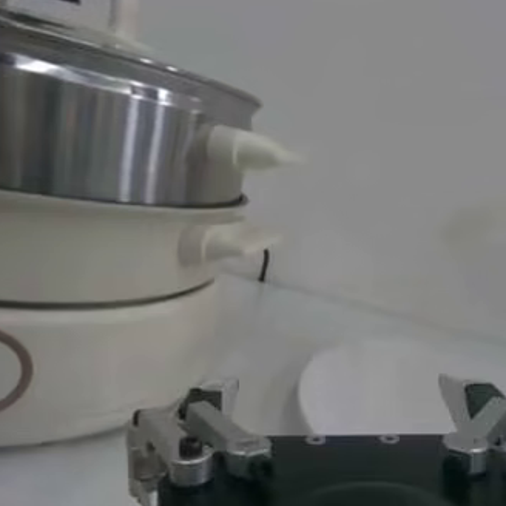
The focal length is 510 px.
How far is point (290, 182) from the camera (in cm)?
68.8
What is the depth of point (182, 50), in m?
0.695
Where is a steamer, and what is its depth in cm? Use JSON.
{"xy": [20, 134], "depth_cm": 23.5}
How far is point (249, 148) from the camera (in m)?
0.299
